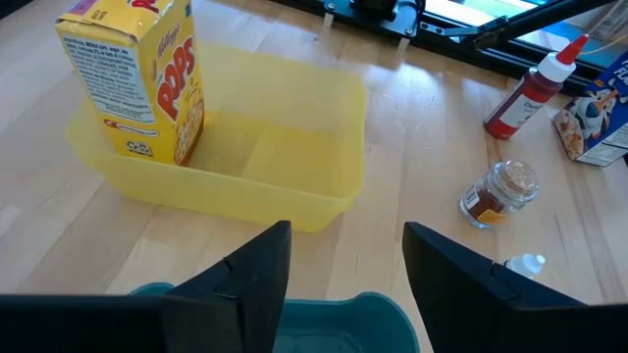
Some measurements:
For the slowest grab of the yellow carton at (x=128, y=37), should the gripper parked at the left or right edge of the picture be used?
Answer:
right
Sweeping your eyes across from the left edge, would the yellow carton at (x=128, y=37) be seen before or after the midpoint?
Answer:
before
